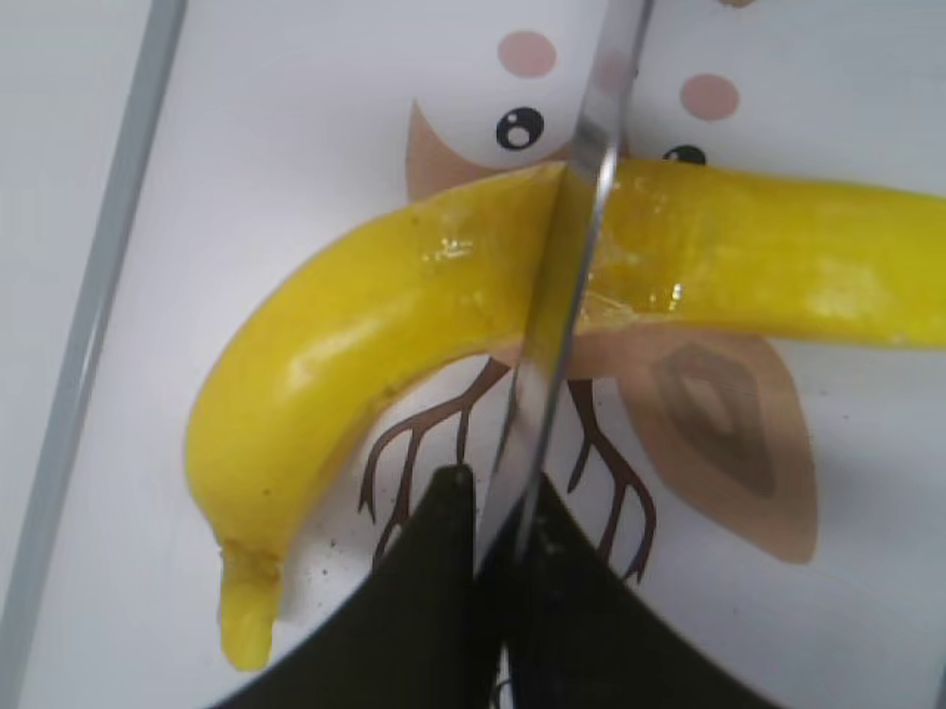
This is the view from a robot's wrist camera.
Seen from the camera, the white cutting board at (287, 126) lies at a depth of 15.8 centimeters.
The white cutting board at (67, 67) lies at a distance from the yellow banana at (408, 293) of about 9.9 centimeters.
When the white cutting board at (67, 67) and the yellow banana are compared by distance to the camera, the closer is the yellow banana.
